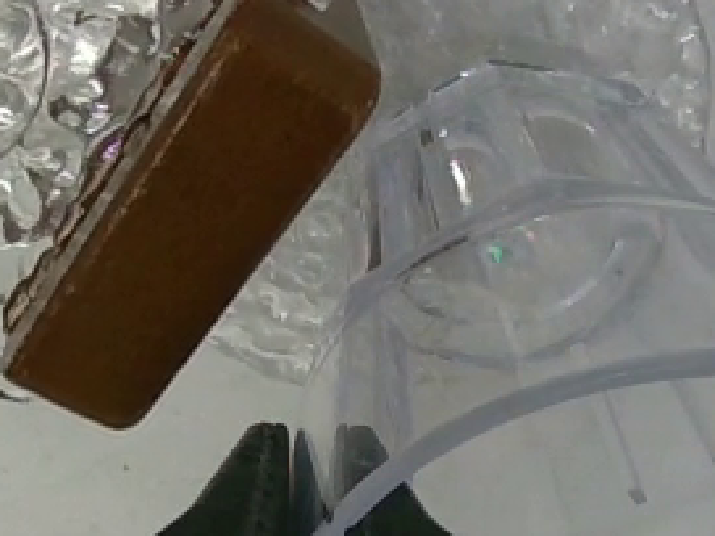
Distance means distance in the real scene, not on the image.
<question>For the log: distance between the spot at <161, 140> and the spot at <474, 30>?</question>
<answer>About 3.9 inches</answer>
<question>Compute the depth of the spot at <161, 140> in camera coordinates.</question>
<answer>About 4.4 inches</answer>
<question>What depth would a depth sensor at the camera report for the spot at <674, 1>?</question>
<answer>About 7.7 inches</answer>
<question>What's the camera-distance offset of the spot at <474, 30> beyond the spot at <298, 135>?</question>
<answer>About 3.2 inches</answer>
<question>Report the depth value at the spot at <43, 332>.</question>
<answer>About 4.7 inches</answer>
